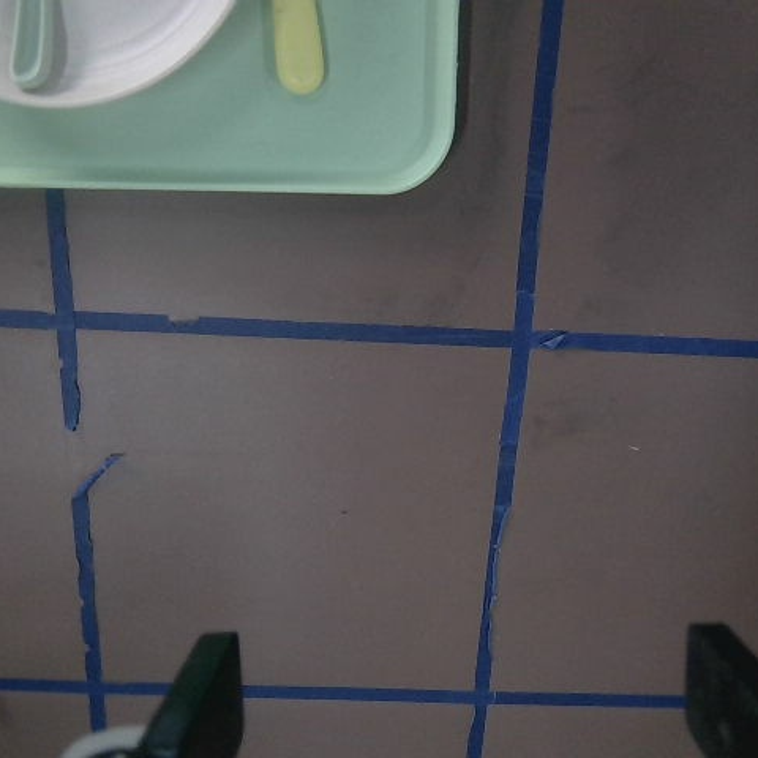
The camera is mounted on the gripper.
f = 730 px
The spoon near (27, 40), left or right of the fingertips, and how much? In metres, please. Left: 0.191 metres.
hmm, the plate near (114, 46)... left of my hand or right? Left.
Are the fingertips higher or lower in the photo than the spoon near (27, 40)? Lower.
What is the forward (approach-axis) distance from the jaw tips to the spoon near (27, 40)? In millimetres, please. 203 millimetres.
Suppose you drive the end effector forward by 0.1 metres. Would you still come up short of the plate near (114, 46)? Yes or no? Yes.
